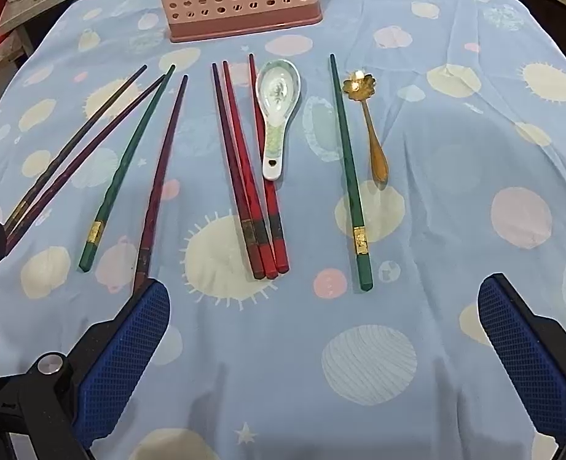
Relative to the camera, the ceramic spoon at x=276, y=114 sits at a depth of 29.9cm.
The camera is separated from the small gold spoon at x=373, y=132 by 27.9cm.
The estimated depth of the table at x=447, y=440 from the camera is 16.0cm.
